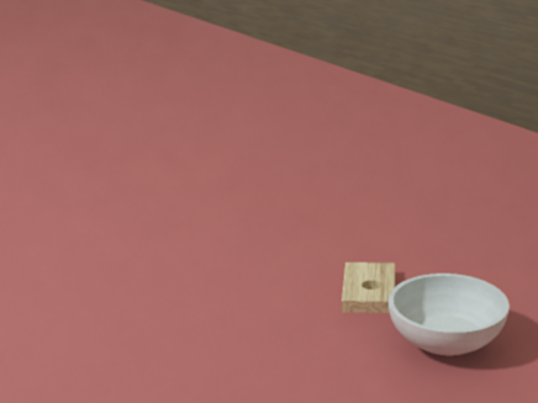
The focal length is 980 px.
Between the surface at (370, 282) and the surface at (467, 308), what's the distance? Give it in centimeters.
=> 8.4
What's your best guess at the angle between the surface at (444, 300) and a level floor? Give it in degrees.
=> 55
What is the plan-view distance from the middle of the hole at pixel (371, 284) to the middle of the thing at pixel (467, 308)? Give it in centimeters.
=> 8.4
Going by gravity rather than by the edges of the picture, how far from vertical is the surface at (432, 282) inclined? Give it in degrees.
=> 11
